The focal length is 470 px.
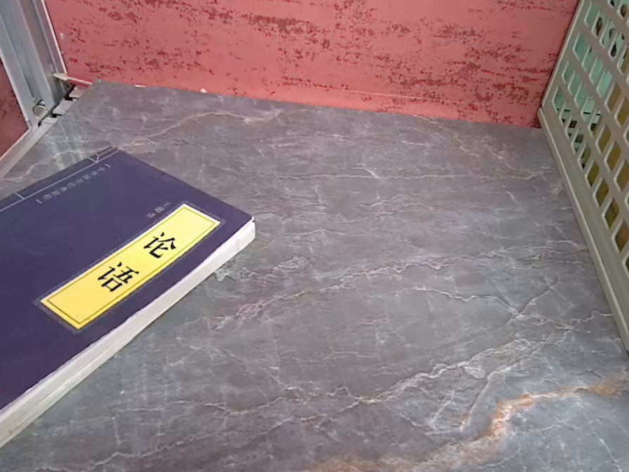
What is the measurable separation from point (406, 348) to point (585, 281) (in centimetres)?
12.7

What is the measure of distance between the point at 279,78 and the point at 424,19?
0.435 ft

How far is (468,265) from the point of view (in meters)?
0.279

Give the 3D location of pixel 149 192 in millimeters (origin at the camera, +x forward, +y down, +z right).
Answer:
(300, -24, -99)

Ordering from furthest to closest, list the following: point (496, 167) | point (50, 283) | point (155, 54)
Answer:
point (155, 54) > point (496, 167) > point (50, 283)

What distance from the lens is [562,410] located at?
0.210 metres

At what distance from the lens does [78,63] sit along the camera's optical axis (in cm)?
45.0

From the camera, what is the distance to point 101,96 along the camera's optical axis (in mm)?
410

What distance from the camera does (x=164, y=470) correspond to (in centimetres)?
18.9

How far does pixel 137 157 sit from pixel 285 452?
232mm

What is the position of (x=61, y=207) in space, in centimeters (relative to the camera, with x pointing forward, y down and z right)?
(28.9, -1.4, -14.4)

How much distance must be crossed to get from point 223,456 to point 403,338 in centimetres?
10.1

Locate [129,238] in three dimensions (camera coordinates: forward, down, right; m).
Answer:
(0.270, 0.002, -0.100)

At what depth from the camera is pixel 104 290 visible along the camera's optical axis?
242mm

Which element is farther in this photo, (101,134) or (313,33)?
(313,33)

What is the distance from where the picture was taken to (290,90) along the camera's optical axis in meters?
0.441

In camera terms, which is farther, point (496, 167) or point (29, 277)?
point (496, 167)

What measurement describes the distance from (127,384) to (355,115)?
0.273m

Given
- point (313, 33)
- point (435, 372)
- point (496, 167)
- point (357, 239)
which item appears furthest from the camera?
point (313, 33)

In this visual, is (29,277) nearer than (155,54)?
Yes

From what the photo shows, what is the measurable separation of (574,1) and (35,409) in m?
0.437

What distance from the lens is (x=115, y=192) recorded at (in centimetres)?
30.0

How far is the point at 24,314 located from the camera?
23.0 cm
